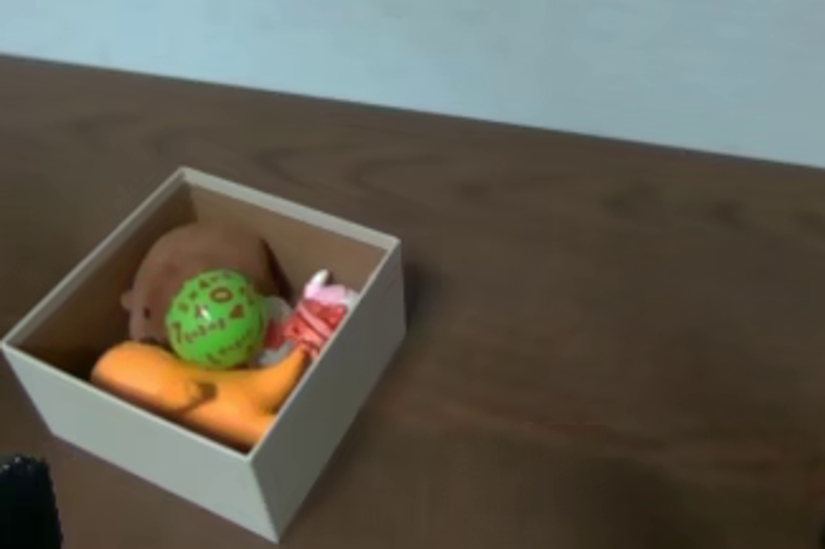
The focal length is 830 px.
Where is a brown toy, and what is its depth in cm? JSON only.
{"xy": [206, 245], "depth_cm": 58.1}
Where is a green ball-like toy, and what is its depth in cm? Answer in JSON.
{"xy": [219, 308], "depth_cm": 51.8}
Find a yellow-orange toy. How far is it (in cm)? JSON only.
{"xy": [224, 402], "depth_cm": 51.1}
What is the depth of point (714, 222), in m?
0.712
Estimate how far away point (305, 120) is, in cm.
82.4
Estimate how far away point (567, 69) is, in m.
0.750
